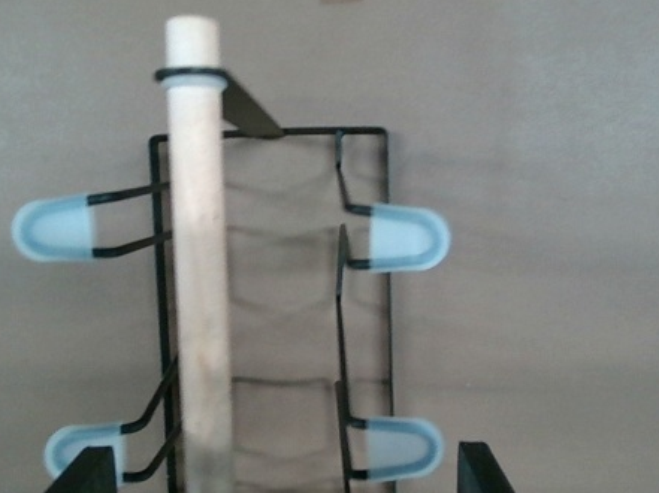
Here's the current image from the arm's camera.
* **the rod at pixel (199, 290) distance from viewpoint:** 6.1 in
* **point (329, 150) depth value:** 12.6 in
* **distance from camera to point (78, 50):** 12.5 in
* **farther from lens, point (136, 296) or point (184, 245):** Point (136, 296)
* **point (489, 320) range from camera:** 12.9 in
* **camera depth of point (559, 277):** 12.8 in
